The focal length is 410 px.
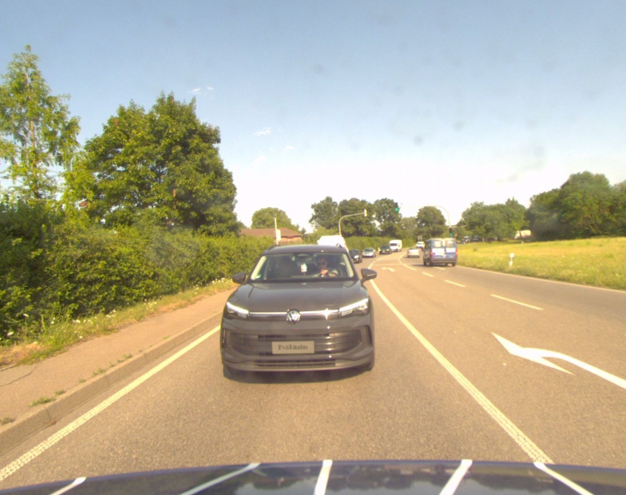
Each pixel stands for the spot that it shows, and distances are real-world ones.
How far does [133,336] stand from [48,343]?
1.59 metres

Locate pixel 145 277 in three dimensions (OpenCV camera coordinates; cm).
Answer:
(-463, 83, 1162)

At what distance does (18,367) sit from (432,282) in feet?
51.5

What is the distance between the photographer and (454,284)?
16585mm

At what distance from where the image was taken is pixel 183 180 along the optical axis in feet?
70.1

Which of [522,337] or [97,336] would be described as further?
[97,336]

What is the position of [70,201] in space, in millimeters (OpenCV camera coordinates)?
(-7682, -1438, 13448)

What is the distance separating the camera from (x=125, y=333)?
830 centimetres

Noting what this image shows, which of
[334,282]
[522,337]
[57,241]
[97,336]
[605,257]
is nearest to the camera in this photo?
[334,282]

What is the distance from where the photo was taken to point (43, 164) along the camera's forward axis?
1486cm

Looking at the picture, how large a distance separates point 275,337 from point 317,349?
1.53ft

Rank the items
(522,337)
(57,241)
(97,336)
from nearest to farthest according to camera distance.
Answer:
(522,337) → (97,336) → (57,241)

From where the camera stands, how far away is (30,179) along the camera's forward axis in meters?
14.1

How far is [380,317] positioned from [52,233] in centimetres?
707

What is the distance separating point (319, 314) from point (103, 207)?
21.1 m

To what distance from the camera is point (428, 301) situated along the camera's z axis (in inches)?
486

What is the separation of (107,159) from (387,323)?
21.7 m

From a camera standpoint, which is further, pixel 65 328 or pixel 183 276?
pixel 183 276

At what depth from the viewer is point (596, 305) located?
1002 cm

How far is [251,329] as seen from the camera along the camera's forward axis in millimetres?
4392

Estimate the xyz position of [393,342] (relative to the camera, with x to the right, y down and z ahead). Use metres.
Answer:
(1.43, 1.66, 7.13)

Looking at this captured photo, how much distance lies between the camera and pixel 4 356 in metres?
6.50

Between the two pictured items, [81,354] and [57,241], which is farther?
[57,241]
